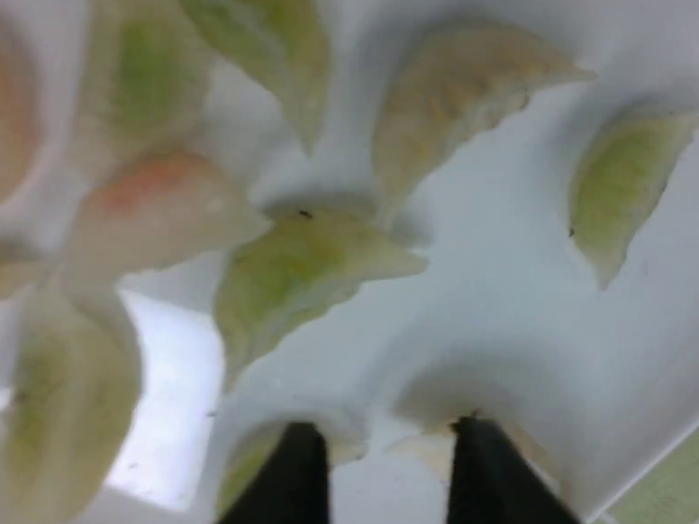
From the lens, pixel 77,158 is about 7 inches away.
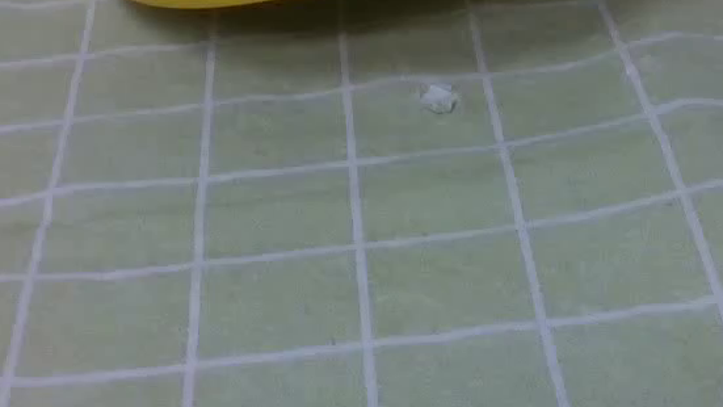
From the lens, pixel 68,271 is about 14 inches away.
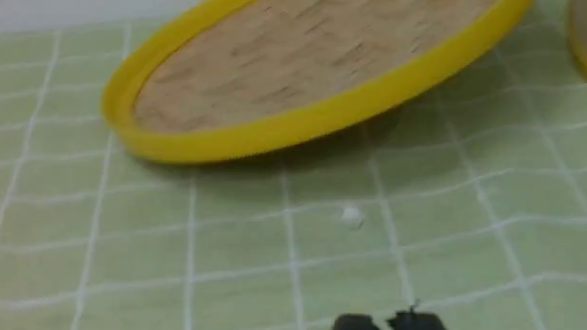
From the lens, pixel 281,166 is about 18 inches away.
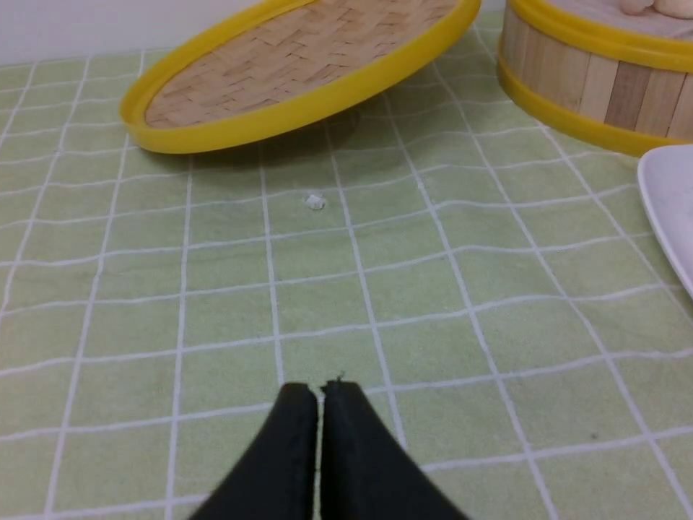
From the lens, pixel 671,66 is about 15 inches away.
